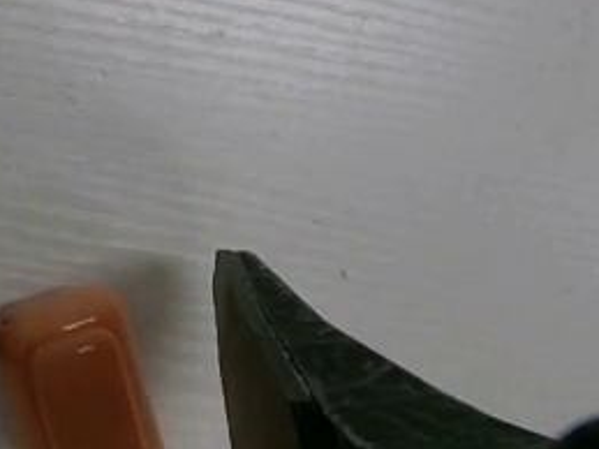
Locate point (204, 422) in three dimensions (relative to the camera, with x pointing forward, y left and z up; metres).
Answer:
(0.168, 0.018, -0.036)

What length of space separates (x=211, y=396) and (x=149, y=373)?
0.51 inches

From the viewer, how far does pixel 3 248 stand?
0.148 metres

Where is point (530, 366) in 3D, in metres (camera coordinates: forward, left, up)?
(0.196, -0.046, -0.028)

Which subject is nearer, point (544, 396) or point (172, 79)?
point (172, 79)

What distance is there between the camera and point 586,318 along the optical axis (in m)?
0.201

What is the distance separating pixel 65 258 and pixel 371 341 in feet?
0.203

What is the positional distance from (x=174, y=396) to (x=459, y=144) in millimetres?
73

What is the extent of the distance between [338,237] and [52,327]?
0.058 meters

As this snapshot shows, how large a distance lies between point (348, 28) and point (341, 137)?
2.0cm

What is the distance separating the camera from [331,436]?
76mm

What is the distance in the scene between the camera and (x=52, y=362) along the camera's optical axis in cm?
14.3

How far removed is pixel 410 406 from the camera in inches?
3.38

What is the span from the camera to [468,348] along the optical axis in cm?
18.9

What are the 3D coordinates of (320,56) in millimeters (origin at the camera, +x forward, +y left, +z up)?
(169, -3, 31)

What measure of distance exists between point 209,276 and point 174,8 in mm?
48

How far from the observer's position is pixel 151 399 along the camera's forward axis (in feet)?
0.533

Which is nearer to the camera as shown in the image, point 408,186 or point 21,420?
point 21,420

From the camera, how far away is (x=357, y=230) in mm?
176

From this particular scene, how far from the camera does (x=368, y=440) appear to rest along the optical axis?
2.88 inches

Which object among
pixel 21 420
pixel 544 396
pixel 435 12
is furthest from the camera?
pixel 544 396

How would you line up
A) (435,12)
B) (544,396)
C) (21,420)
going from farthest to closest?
1. (544,396)
2. (435,12)
3. (21,420)
